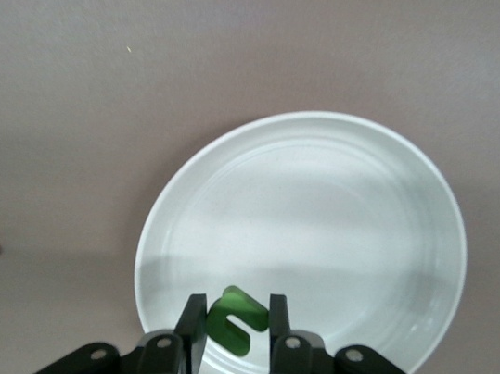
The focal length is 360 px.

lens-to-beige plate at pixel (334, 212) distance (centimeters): 22.2
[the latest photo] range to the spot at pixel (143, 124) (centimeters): 21.1
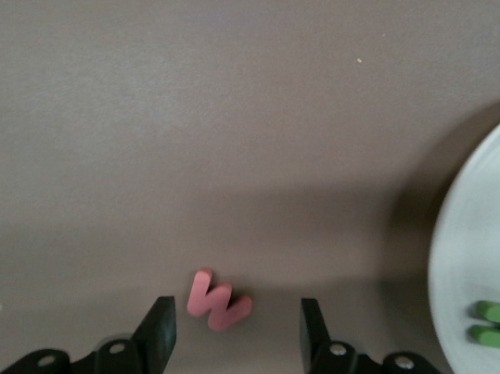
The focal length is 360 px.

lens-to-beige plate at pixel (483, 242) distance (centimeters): 18.7
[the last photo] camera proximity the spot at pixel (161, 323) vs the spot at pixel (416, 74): spot at pixel (161, 323)
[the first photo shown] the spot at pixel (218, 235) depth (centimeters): 22.0
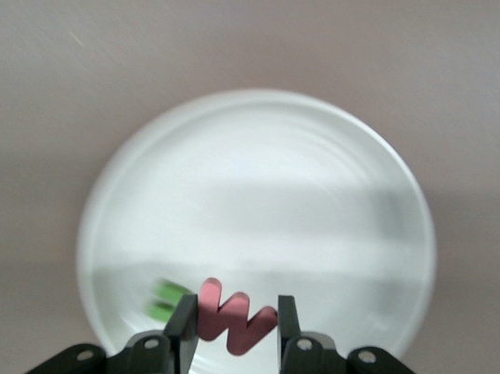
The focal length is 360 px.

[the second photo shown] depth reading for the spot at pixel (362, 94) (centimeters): 18.8
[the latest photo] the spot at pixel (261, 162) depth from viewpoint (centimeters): 20.9
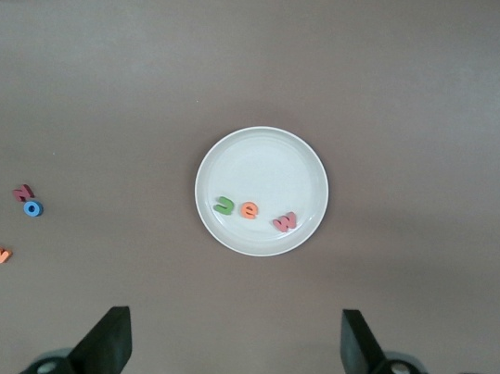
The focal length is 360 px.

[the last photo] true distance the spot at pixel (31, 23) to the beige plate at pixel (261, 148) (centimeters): 38.1
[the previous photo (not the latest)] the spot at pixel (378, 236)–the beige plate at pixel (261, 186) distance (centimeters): 7.7
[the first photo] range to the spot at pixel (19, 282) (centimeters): 22.7
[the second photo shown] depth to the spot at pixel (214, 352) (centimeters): 20.7
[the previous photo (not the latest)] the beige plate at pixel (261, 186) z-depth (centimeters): 21.2
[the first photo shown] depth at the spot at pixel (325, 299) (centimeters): 23.5
